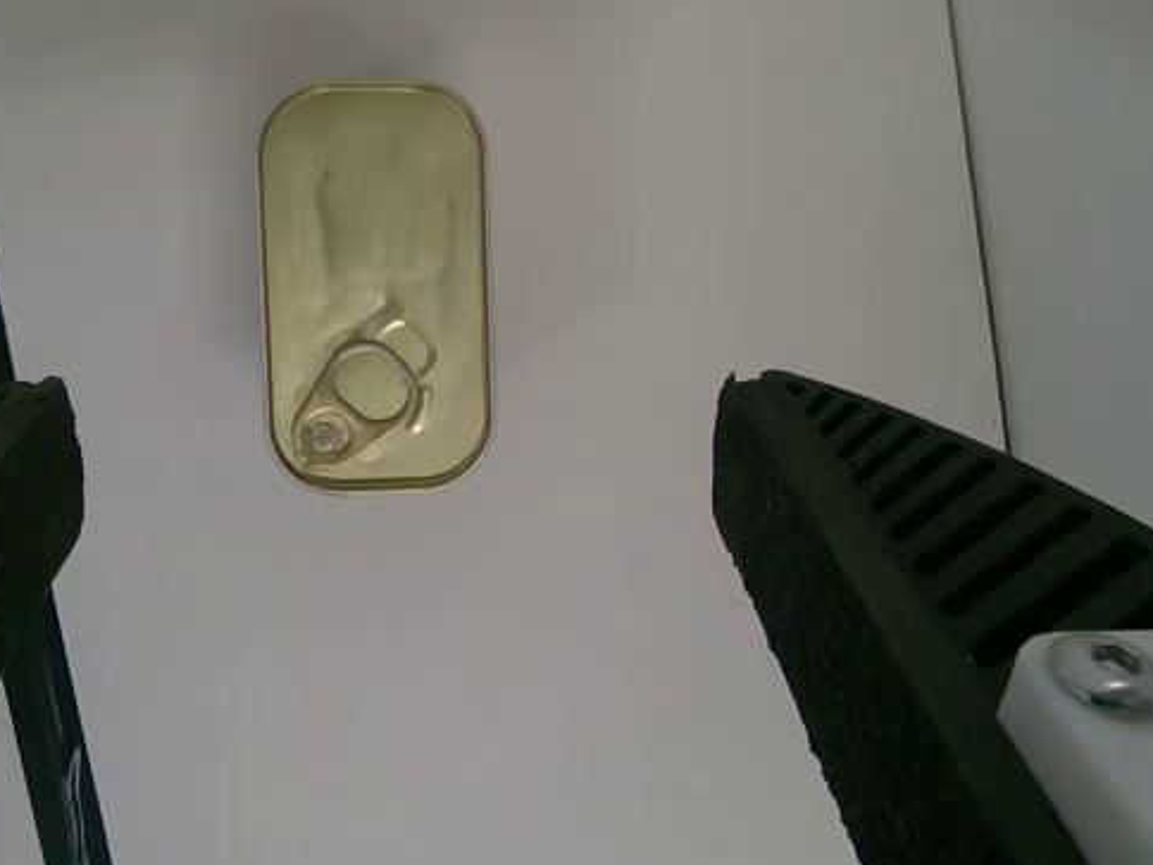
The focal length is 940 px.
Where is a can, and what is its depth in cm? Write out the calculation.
Pixel: (375, 198)
Opposite edges: (369, 85), (381, 490)
Apparent span = √((381 − 369)² + (490 − 85)²) = 405 px
Physical span ≈ 9.9 cm
Distance = focal length × physical span ÷ apparent span = 940 × 9.9 ÷ 405 = 23.0 cm
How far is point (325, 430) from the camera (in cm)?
23.1
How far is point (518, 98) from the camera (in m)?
0.28
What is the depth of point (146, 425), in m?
0.27
